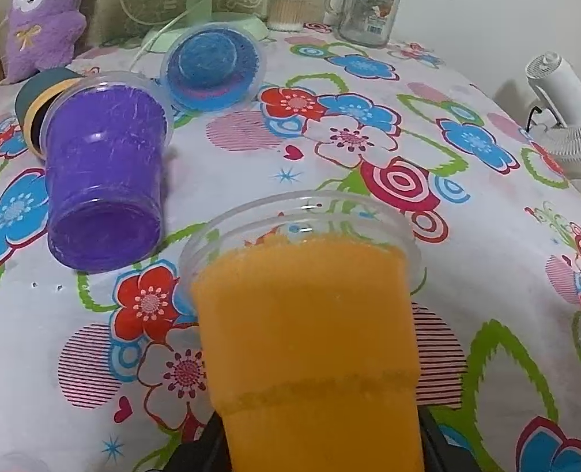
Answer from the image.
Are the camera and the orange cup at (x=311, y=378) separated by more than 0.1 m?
No
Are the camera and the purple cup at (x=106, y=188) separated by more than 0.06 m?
Yes
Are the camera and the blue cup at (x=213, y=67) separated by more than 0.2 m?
Yes
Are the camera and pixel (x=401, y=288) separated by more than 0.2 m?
No
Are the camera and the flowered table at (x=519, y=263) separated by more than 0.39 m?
No
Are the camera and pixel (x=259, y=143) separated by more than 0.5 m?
No
